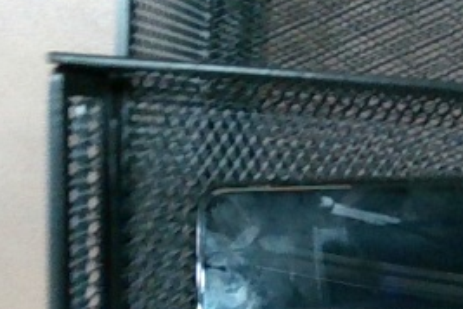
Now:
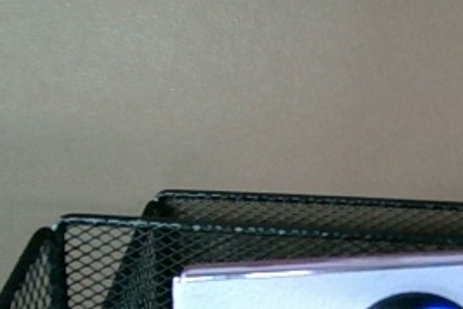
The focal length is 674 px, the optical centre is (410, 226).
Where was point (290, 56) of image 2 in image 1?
out of view
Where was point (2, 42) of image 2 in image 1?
out of view
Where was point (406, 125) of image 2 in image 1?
out of view
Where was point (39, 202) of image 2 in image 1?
out of view
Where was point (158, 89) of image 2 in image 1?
out of view
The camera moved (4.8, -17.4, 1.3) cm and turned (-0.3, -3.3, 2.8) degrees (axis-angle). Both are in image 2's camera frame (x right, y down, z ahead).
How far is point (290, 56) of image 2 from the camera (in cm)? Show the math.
Match in image 1: out of view, so can't triangulate
Depth by eye ≈ 25.1 cm
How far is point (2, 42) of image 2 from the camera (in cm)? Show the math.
Match in image 1: out of view, so can't triangulate
Depth by eye ≈ 25.4 cm
